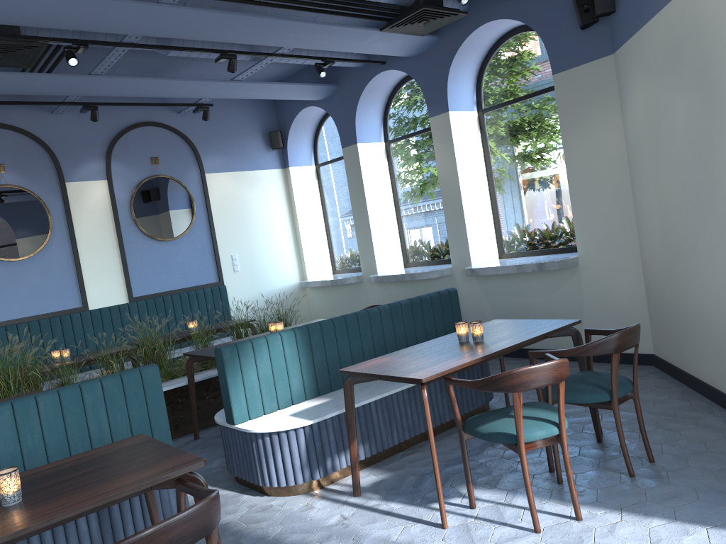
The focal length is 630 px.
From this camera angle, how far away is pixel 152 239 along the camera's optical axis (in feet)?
26.3

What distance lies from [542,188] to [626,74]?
1708mm

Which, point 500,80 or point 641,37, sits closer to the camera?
point 641,37

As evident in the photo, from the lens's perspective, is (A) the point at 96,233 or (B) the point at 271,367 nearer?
(B) the point at 271,367

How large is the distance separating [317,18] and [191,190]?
2927 millimetres

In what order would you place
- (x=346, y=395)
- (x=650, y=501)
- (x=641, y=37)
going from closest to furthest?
(x=650, y=501), (x=346, y=395), (x=641, y=37)

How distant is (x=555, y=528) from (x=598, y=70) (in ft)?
13.1

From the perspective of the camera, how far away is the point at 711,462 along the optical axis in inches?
133

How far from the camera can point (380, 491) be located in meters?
3.70

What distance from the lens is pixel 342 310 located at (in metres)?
8.80

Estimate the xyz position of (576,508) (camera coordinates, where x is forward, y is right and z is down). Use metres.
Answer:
(2.99, 1.02, 1.13)

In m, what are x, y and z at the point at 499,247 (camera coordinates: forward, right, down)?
(7.12, 1.55, -0.28)

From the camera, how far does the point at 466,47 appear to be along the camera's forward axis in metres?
6.56

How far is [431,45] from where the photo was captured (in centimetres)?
675

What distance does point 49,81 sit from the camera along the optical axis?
5.97 m

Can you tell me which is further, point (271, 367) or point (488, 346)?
point (271, 367)

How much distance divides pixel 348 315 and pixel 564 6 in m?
3.40

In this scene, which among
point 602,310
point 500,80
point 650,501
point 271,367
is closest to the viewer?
point 650,501

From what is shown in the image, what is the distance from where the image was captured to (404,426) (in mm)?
4285

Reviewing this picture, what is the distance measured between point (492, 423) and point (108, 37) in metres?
4.83

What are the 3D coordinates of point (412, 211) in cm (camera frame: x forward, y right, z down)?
(812, 65, -78)

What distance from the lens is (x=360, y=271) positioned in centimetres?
911

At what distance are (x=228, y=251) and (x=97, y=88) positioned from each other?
2929 millimetres
